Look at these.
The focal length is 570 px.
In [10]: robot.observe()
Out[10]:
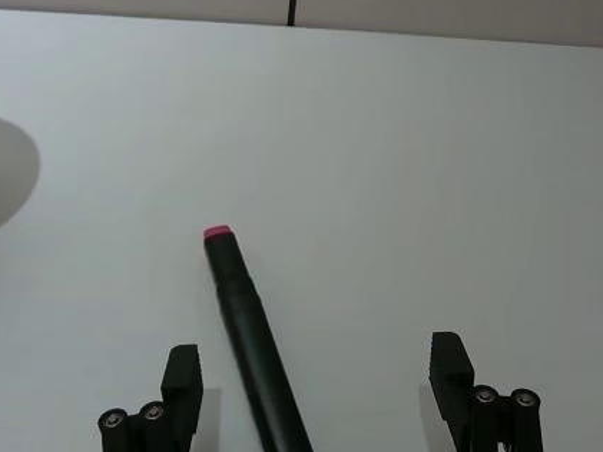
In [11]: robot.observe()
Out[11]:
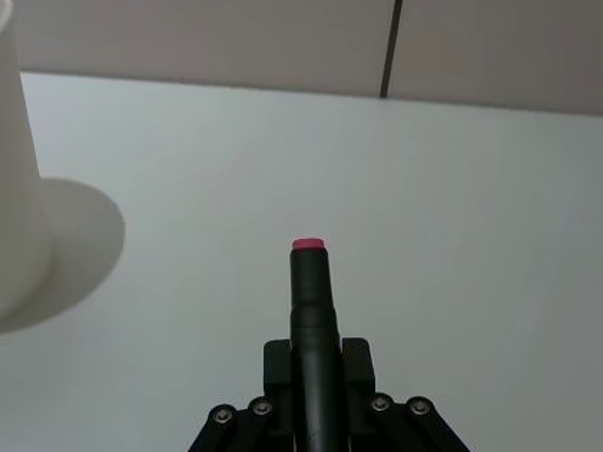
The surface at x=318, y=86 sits 34.4 centimeters from the camera.
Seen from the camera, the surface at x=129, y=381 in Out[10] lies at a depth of 22.3 centimeters.
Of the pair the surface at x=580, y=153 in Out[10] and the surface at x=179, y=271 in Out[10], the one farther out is the surface at x=580, y=153 in Out[10].
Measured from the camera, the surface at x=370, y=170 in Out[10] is 29.4 centimeters away.
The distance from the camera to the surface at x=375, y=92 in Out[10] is 32.5 centimeters.
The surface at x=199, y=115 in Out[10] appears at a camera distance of 30.2 centimeters.
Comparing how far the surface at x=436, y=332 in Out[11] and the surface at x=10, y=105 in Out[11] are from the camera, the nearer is the surface at x=10, y=105 in Out[11].
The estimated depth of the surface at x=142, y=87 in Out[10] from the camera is 30.9 centimeters.
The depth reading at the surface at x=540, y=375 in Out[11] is 23.1 centimeters.
